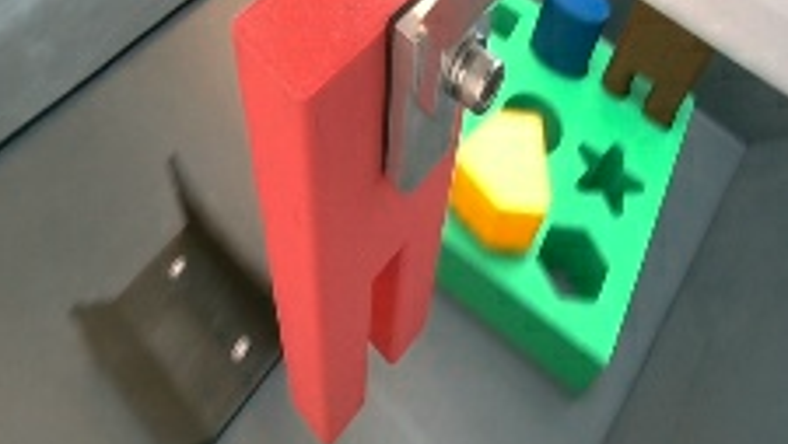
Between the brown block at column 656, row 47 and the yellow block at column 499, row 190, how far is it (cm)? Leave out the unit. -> 18.2
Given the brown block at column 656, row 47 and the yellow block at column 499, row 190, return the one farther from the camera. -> brown block
